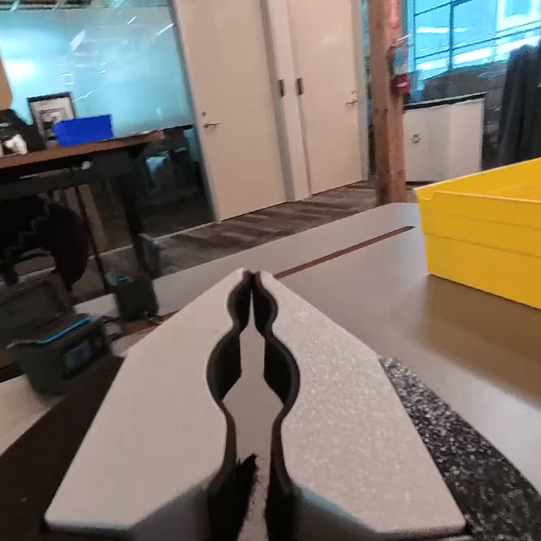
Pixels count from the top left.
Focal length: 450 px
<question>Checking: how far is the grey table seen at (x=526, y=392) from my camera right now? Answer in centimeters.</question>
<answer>31.0 centimeters</answer>
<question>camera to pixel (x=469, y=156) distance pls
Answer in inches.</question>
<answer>180.7 inches</answer>
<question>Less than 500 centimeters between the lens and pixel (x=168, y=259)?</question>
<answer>Yes</answer>
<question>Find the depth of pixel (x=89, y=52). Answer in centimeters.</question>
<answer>368.6 centimeters</answer>
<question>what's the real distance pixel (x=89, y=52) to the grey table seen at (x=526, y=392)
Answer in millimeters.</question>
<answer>4148 millimeters</answer>
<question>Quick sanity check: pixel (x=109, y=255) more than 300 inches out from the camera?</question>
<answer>No</answer>
